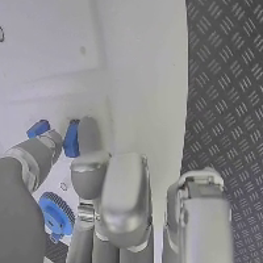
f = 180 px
<question>If you measured from the camera, would the spot at pixel (23, 117) or the peg seen at (71, 136) be closer?
A. the spot at pixel (23, 117) B. the peg seen at (71, 136)</question>
<answer>B</answer>
<question>depth of the spot at pixel (157, 159)
A. 13 centimetres B. 23 centimetres</question>
<answer>A</answer>
<question>Is the spot at pixel (65, 218) nearer to the camera than the spot at pixel (13, 20), or the other way round?
A. the spot at pixel (13, 20) B. the spot at pixel (65, 218)</question>
<answer>A</answer>
<question>Say the depth of the spot at pixel (75, 100).
A. 7 centimetres B. 13 centimetres C. 23 centimetres D. 41 centimetres</question>
<answer>B</answer>
<question>Find the distance between the spot at pixel (65, 218) and the peg seen at (71, 136).
A. 20 centimetres B. 35 centimetres C. 7 centimetres D. 12 centimetres</question>
<answer>D</answer>
<question>What's the depth of the spot at pixel (65, 130) in this frame?
A. 24 centimetres B. 42 centimetres C. 14 centimetres D. 8 centimetres</question>
<answer>C</answer>
<question>How far from the camera would you say the spot at pixel (62, 83) is?
A. 20 centimetres B. 8 centimetres C. 5 centimetres D. 13 centimetres</question>
<answer>D</answer>
<question>Quick check: how far is the spot at pixel (65, 130) from the spot at pixel (13, 20)?
A. 5 centimetres B. 9 centimetres</question>
<answer>B</answer>
